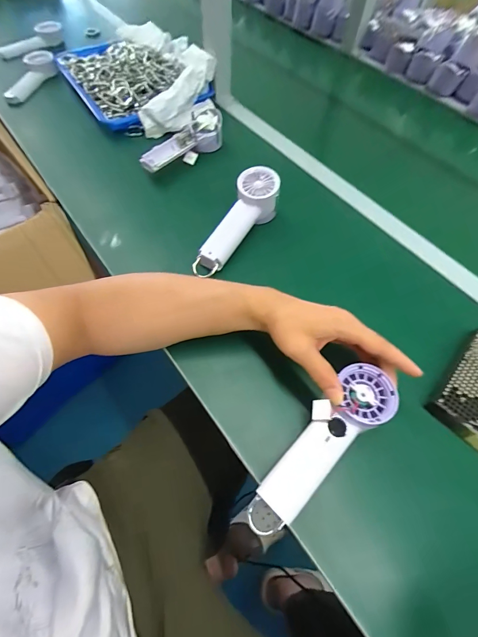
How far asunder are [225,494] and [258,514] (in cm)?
25.0

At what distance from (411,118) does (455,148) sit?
0.15 meters

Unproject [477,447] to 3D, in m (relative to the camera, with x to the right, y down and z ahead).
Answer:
(0.263, 0.142, 0.357)

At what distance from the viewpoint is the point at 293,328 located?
0.34 m

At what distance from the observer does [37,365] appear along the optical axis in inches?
11.92

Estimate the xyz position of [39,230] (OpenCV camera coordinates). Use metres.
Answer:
(-0.337, -0.149, 0.537)

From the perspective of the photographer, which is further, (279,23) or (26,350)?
(279,23)

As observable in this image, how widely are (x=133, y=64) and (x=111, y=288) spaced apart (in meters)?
0.60

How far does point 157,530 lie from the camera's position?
500 millimetres

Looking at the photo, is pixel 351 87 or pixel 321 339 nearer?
pixel 321 339

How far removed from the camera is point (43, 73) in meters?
0.72

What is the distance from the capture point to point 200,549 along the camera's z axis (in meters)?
0.49

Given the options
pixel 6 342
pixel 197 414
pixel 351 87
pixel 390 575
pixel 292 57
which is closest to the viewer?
pixel 6 342

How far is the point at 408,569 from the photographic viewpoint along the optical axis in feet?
1.46

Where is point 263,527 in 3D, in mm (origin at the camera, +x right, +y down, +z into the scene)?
(69, 588, 910)

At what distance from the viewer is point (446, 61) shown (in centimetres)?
73.0

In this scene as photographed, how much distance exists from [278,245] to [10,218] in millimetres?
595

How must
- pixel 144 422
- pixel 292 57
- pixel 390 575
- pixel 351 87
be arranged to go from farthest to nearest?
pixel 292 57, pixel 351 87, pixel 144 422, pixel 390 575

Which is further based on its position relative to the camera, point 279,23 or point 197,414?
point 279,23

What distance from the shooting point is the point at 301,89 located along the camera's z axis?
3.662 ft

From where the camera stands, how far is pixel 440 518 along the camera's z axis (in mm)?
459

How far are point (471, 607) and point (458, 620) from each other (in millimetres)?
22

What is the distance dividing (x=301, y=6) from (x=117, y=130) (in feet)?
2.26
